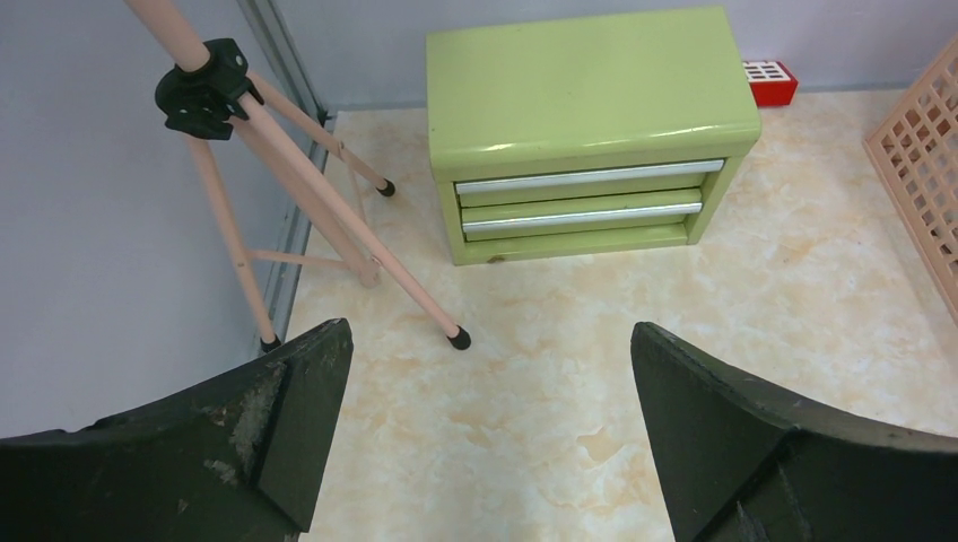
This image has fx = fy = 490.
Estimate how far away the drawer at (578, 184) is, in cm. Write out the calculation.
Actual span ~ 23.6 cm
Endpoints: (458, 195), (707, 173)
Span in pixels = sqrt((707 - 458)**2 + (195 - 173)**2) = 250 px
Distance from the camera = focal length * actual span / span in pixels = 490 * 23.6 / 250 = 46.3 cm
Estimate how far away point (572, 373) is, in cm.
48.6
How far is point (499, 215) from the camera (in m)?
0.491
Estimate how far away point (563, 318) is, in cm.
51.6
